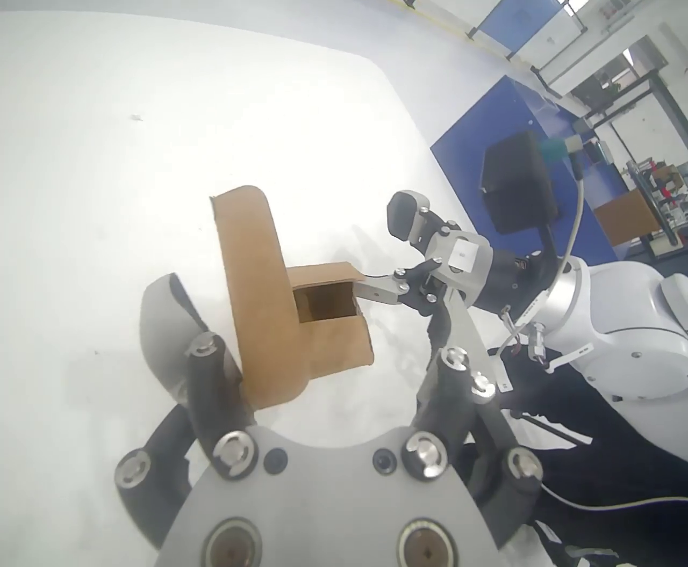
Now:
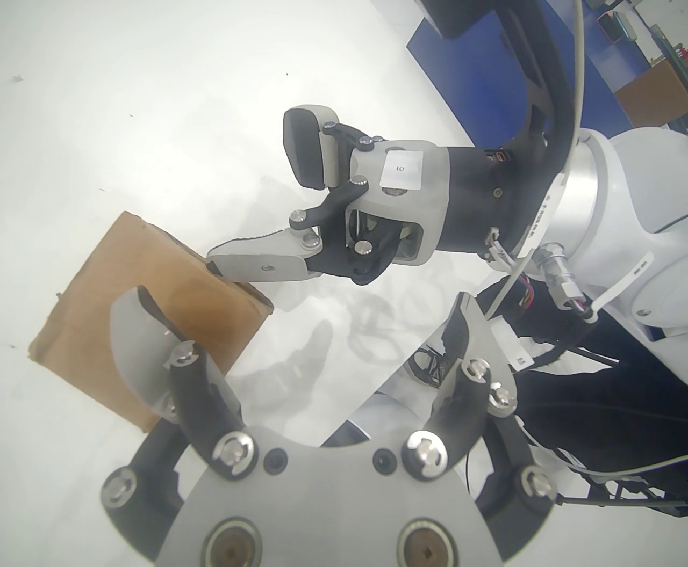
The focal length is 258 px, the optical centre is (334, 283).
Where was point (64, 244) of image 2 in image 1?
[163, 268]
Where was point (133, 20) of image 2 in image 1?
[236, 95]
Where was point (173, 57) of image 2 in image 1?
[265, 133]
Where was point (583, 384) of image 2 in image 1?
[558, 456]
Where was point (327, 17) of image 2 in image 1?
[377, 122]
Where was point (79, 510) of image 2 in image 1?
[128, 524]
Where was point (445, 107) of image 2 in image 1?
[458, 203]
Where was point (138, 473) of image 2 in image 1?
on the gripper
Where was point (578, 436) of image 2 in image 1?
[556, 509]
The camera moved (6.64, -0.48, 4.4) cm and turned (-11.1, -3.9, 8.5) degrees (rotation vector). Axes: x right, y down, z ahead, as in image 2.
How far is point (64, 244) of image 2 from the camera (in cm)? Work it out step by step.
Match in image 1: (163, 268)
Lens distortion: too large to triangulate
Depth by eye ≈ 18.0 cm
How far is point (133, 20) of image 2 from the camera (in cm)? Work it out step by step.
Match in image 1: (236, 95)
Lens distortion: too large to triangulate
Depth by eye ≈ 23.7 cm
